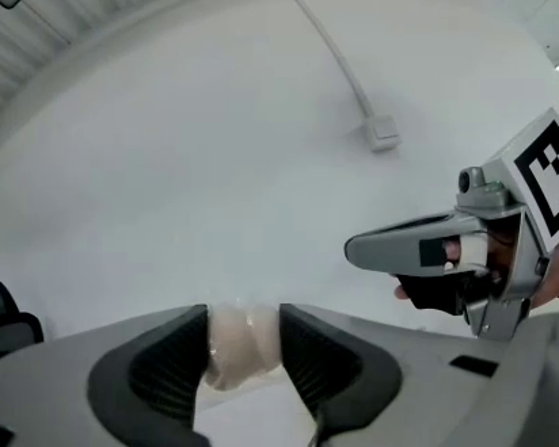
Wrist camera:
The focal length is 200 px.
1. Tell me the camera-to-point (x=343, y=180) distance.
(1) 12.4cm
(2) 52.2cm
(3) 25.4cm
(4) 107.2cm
2
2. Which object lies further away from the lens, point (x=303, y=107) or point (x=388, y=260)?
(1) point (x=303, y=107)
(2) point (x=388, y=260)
1
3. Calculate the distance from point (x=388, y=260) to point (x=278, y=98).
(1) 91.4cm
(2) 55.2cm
2
